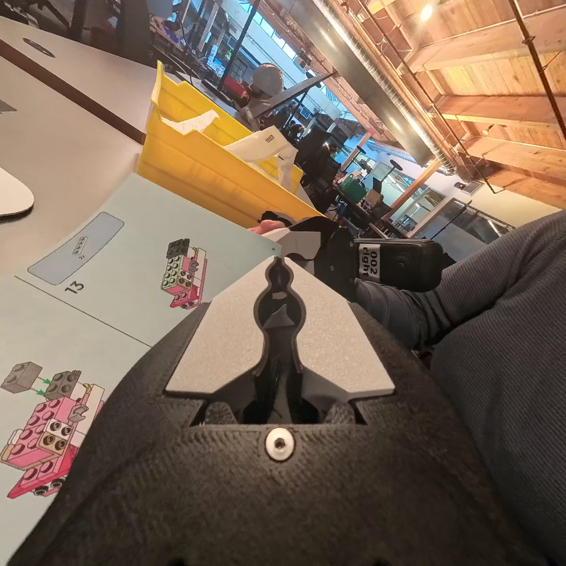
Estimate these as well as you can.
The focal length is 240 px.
Query: whats closer to the camera the point at (x=331, y=415) or the point at (x=518, y=378)
Options: the point at (x=331, y=415) | the point at (x=518, y=378)
Result: the point at (x=331, y=415)
Query: whats closer to the camera the point at (x=11, y=363) or the point at (x=374, y=340)
Options: the point at (x=11, y=363) | the point at (x=374, y=340)
Result: the point at (x=374, y=340)
Query: whats closer to the camera the point at (x=513, y=239) or the point at (x=86, y=276)
Options: the point at (x=513, y=239) | the point at (x=86, y=276)
Result: the point at (x=86, y=276)
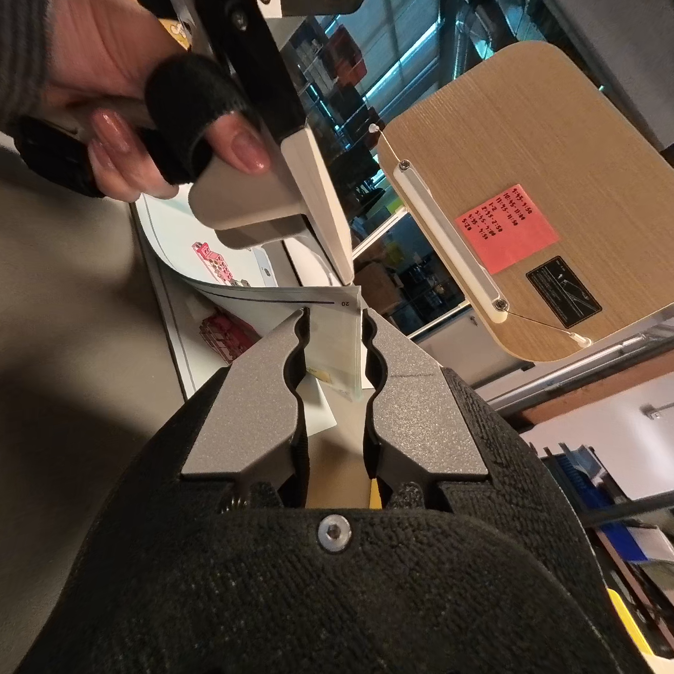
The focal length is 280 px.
Query: whats closer to the camera the point at (x=600, y=556) or the point at (x=543, y=442)
Options: the point at (x=600, y=556) | the point at (x=543, y=442)
Result: the point at (x=600, y=556)
Query: whats closer to the camera the point at (x=74, y=88) or the point at (x=456, y=322)
Options: the point at (x=456, y=322) | the point at (x=74, y=88)
Result: the point at (x=74, y=88)
Query: whats closer to the camera the point at (x=36, y=553) or the point at (x=385, y=633)
Options: the point at (x=36, y=553) | the point at (x=385, y=633)
Result: the point at (x=385, y=633)
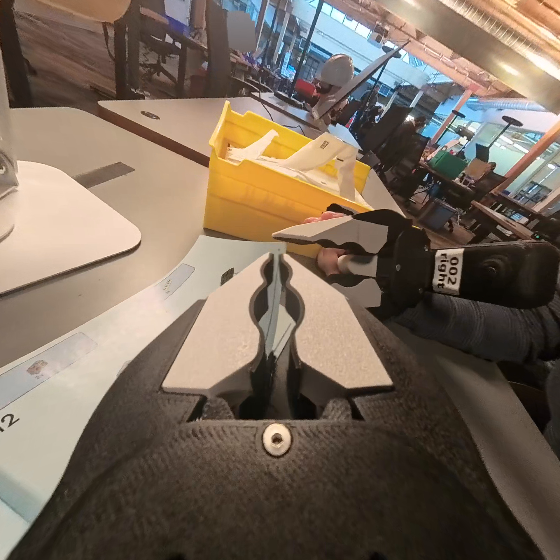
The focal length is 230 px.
Query: whats closer to the camera the point at (x=281, y=29) or the point at (x=527, y=351)
Options: the point at (x=527, y=351) | the point at (x=281, y=29)
Result: the point at (x=527, y=351)
Query: whats closer to the camera the point at (x=482, y=231) or the point at (x=95, y=268)
Options: the point at (x=95, y=268) | the point at (x=482, y=231)
Result: the point at (x=95, y=268)
Query: whats closer to the camera the point at (x=370, y=59) or the point at (x=159, y=83)
Options: the point at (x=370, y=59) | the point at (x=159, y=83)
Result: the point at (x=159, y=83)
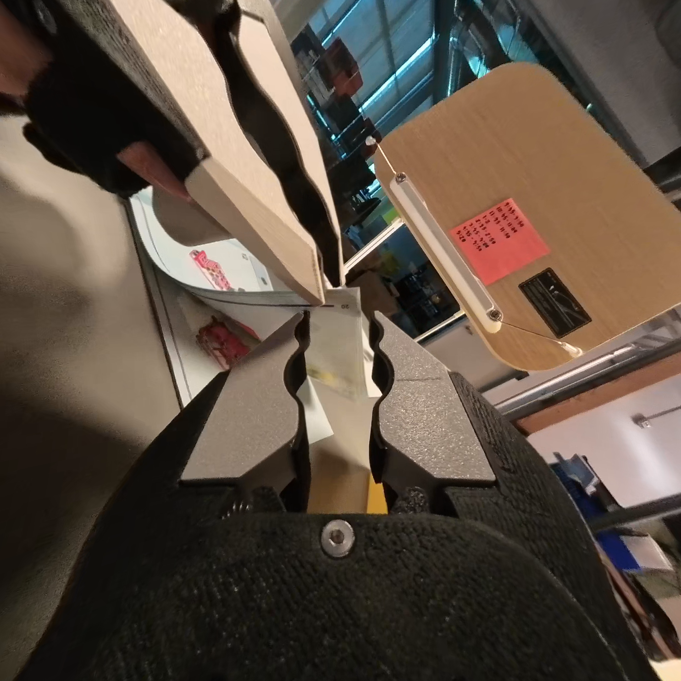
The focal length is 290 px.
Query: whats closer to the camera the point at (x=307, y=56) or the point at (x=362, y=436)
Options: the point at (x=362, y=436) | the point at (x=307, y=56)
Result: the point at (x=362, y=436)
Query: whats closer to the camera the point at (x=533, y=239) or the point at (x=284, y=94)
Options: the point at (x=284, y=94) | the point at (x=533, y=239)
Result: the point at (x=284, y=94)
Query: whats closer to the camera the point at (x=565, y=355) or the point at (x=424, y=632)
Options: the point at (x=565, y=355) | the point at (x=424, y=632)
Result: the point at (x=424, y=632)
